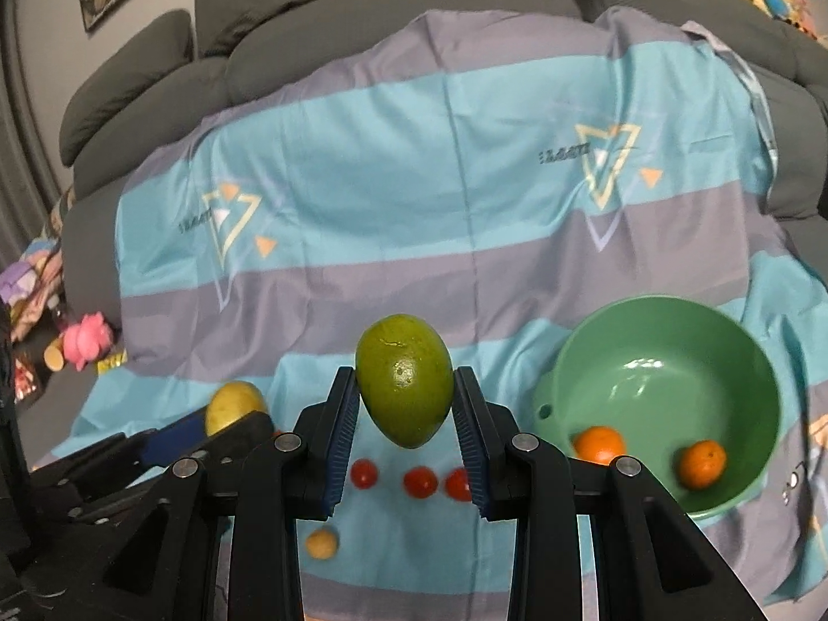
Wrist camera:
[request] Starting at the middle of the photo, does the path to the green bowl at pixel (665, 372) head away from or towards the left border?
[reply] away from
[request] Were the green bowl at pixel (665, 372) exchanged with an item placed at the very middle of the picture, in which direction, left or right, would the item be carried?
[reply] right
